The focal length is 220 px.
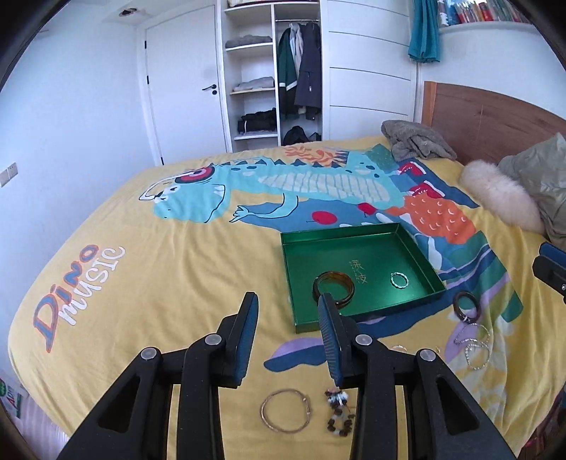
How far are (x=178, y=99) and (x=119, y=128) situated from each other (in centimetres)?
68.6

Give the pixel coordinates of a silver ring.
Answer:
[399, 280]

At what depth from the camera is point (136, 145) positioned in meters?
1.753

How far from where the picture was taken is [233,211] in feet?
2.015

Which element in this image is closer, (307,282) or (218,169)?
(307,282)

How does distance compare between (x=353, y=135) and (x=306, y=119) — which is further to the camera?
(x=306, y=119)

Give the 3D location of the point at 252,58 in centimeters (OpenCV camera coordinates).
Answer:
(-32.8, -168.3, 146.1)

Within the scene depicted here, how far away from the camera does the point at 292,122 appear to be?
1677mm

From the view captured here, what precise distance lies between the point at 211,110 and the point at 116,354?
7.258ft

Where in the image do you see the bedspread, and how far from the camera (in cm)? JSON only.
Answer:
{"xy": [148, 283], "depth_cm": 40.9}

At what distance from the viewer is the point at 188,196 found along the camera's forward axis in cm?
71.4

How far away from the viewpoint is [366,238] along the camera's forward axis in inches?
19.70

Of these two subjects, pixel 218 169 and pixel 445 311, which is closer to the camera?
pixel 445 311

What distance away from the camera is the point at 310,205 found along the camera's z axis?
2.023ft

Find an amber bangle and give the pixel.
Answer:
(333, 287)

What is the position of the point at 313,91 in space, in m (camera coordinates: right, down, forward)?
(0.184, -1.061, 1.280)

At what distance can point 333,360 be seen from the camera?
76 millimetres

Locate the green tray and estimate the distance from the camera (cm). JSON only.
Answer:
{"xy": [420, 260], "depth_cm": 41.6}

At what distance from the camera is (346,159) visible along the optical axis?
942 mm

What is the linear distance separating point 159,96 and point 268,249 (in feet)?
7.760

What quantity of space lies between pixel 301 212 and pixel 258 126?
1.321m
